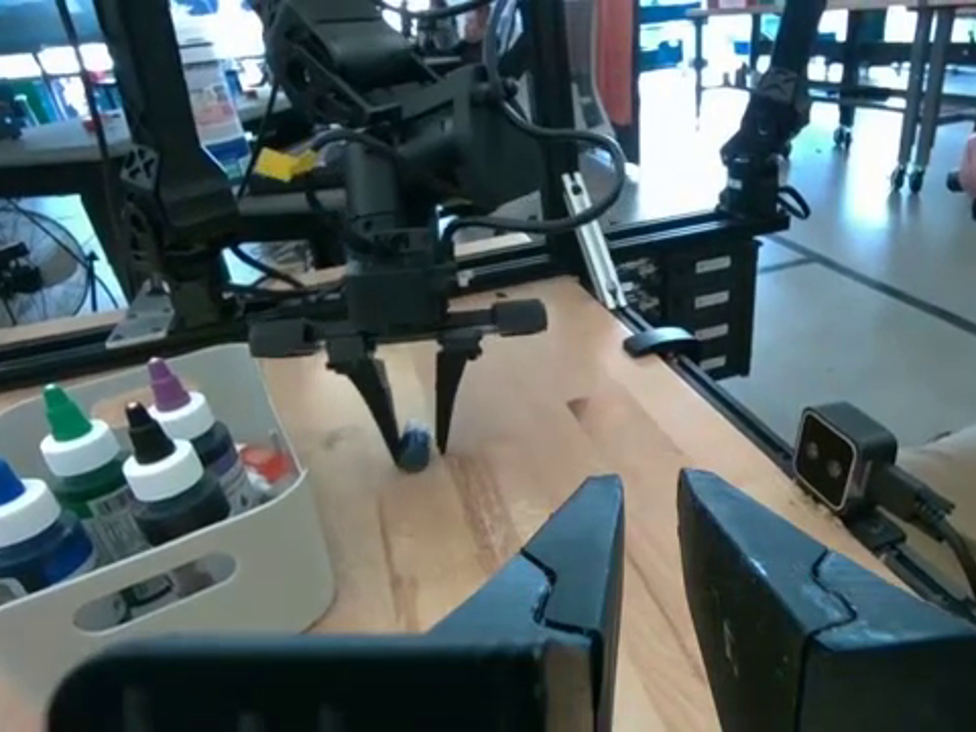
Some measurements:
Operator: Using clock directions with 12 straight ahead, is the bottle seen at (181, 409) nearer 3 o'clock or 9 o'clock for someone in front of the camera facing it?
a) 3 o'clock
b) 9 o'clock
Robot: a) 3 o'clock
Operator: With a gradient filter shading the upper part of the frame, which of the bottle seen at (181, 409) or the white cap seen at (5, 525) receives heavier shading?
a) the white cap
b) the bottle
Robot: b) the bottle
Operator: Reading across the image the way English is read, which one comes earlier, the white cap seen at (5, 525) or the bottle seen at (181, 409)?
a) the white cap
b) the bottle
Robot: a) the white cap
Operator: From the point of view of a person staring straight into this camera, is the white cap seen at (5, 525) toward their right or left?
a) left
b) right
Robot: b) right
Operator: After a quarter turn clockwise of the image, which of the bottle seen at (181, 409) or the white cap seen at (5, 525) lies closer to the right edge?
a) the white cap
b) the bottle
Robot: b) the bottle
